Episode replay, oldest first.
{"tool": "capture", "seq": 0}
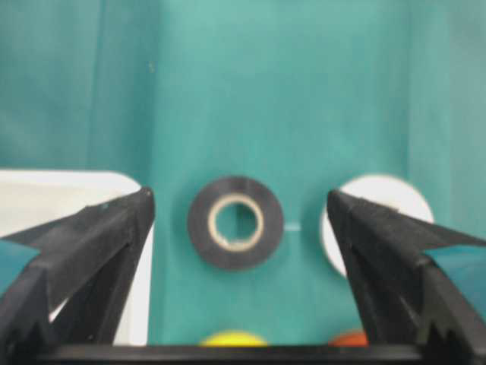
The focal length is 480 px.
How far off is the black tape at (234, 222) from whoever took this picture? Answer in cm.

35.6

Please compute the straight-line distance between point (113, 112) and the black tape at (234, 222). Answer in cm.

12.5

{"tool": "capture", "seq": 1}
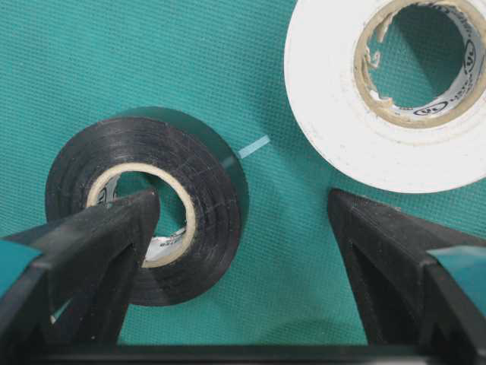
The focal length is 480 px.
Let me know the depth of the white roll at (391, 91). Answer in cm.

15.5

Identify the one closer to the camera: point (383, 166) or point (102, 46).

point (383, 166)

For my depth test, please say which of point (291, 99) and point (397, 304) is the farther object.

point (291, 99)

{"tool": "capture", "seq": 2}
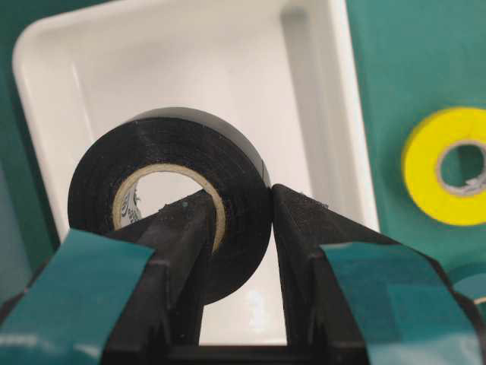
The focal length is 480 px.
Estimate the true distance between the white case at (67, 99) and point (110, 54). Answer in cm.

4.6

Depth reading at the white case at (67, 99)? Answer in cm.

35.6

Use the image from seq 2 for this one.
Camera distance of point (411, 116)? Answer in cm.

32.2

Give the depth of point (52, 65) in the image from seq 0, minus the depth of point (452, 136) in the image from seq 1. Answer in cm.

23.7

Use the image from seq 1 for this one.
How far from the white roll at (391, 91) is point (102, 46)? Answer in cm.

9.8

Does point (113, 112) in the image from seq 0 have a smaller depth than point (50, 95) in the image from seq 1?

Nope

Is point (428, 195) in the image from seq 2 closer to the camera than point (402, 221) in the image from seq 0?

Nope

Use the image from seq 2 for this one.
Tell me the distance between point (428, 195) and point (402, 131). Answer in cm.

4.6

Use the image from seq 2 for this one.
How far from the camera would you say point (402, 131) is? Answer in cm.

32.5

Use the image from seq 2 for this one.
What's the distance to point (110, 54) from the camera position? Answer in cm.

35.1

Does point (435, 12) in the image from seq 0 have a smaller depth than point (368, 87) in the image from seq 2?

Nope

